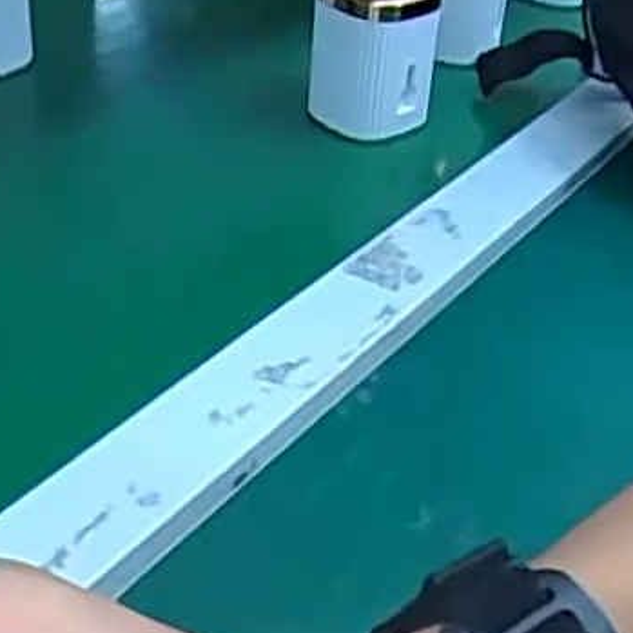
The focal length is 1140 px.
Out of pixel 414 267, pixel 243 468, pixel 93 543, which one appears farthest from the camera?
pixel 414 267

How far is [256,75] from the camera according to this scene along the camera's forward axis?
591 mm

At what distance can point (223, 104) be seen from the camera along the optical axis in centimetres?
59.2

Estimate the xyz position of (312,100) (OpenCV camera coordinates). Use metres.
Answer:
(-0.002, -0.108, 0.560)

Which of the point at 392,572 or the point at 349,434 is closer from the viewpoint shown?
the point at 392,572

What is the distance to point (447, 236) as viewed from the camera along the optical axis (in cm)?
47.2

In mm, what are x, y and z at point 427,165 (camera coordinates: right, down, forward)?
(62, -84, 628)

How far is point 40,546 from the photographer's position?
0.329 meters

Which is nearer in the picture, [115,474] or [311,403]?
[115,474]

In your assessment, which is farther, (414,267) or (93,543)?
(414,267)

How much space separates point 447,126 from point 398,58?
8.9 cm

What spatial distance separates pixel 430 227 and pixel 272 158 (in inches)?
5.58

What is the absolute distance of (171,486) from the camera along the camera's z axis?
13.74 inches

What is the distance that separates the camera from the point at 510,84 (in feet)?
1.947

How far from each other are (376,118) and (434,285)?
0.134 metres

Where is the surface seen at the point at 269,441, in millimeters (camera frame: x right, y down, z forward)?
(-15, 41, 374)

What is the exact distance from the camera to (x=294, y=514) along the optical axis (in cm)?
34.7

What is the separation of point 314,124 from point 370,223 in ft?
0.255

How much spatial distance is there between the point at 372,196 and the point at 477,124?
7.2 centimetres

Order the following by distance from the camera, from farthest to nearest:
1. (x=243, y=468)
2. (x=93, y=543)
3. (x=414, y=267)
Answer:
(x=414, y=267), (x=243, y=468), (x=93, y=543)

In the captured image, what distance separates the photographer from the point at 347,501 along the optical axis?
35.4 cm

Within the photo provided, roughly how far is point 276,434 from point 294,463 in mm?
14

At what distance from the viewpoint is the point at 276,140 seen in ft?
1.897
